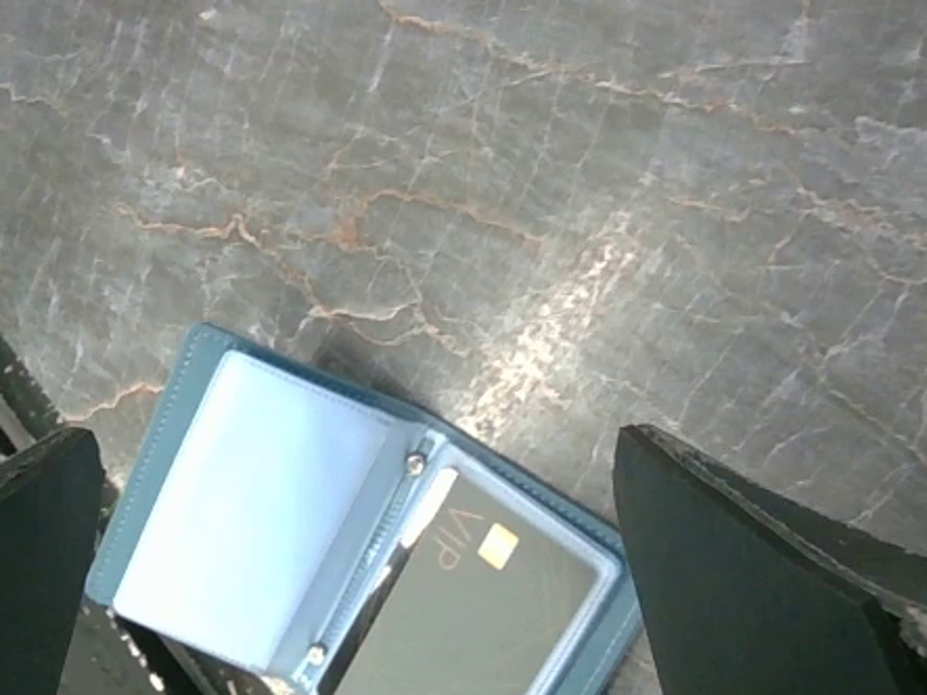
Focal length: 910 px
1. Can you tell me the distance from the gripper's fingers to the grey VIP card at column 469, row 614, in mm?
128 millimetres
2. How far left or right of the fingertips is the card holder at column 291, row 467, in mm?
left by 20 millimetres
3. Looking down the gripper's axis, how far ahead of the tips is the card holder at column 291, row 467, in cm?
6.0 centimetres
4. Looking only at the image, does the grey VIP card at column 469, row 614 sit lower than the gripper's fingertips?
yes
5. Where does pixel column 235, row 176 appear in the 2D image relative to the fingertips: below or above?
above
